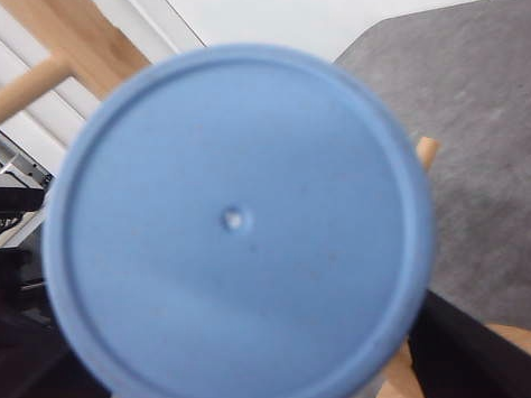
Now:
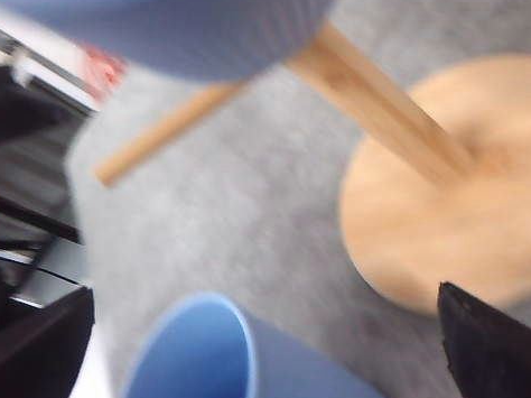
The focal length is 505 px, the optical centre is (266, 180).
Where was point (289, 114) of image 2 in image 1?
hidden
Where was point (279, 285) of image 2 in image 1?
out of view
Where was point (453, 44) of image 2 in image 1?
[468, 298]
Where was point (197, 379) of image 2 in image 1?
out of view
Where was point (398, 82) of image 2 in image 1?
hidden
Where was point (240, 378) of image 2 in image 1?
out of view
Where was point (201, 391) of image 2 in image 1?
out of view
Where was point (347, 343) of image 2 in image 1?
out of view
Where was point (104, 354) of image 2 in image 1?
out of view
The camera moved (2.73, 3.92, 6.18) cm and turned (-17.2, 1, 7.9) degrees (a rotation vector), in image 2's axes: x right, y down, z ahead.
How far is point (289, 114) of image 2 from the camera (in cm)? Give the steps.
In image 1: hidden, so can't triangulate
Depth ≈ 44.2 cm
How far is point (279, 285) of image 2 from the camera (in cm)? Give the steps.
In image 1: out of view, so can't triangulate
Depth ≈ 34.4 cm
